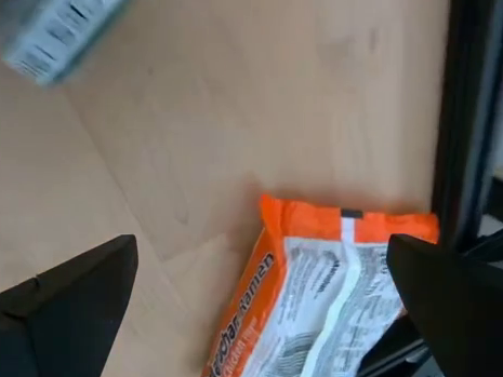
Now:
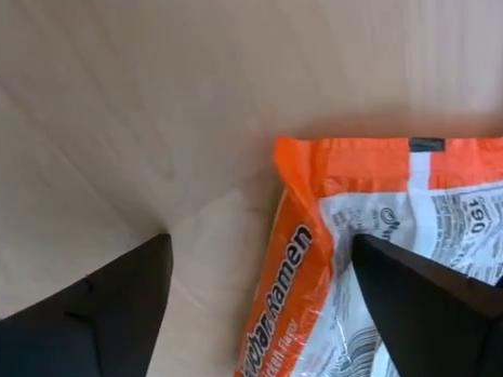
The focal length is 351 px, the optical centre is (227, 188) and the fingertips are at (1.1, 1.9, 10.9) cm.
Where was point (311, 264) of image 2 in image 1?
[272, 277]
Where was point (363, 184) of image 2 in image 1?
[313, 232]
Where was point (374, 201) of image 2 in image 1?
[319, 244]
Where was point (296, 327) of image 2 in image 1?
[256, 322]
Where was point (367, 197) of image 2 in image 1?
[314, 241]
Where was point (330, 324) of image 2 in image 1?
[278, 319]
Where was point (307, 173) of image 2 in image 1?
[279, 218]
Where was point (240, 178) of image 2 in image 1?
[226, 227]
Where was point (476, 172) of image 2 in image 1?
[383, 235]
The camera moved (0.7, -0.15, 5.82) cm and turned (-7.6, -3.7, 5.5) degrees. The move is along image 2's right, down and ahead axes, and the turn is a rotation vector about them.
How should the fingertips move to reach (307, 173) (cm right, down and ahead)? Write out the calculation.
Match in image 1: (279, 218)
Lens distortion: small
Without the rotation = (279, 218) rotated by (7.6, 3.7, -5.5) degrees = (303, 165)
Parallax in y = 165 - 173 = -8 px, too small to triangulate
Depth ≈ 9.7 cm
Right of the camera = (x - centre x) × depth / focal length = (307 - 227) × 9.7 / 351 = 2.2 cm
Down from the camera = (y - centre y) × depth / focal length = (173 - 188) × 9.7 / 351 = -0.4 cm
From the fingertips = (right, down, depth) - fingertips = (2.2, -0.4, 9.7) - (1.1, 1.9, 10.9) = (1.1, -2.3, -1.2) cm
Between the fingers? no
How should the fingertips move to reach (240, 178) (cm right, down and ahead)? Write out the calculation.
Match in image 1: (226, 227)
Lens distortion: small, but the point shifts too little to triangulate reliably
Depth ≈ 10.3 cm
Right of the camera = (x - centre x) × depth / focal length = (240 - 227) × 10.3 / 351 = 0.4 cm
Down from the camera = (y - centre y) × depth / focal length = (178 - 188) × 10.3 / 351 = -0.3 cm
From the fingertips = (right, down, depth) - fingertips = (0.4, -0.3, 10.3) - (1.1, 1.9, 10.9) = (-0.7, -2.2, -0.6) cm
Between the fingers? no
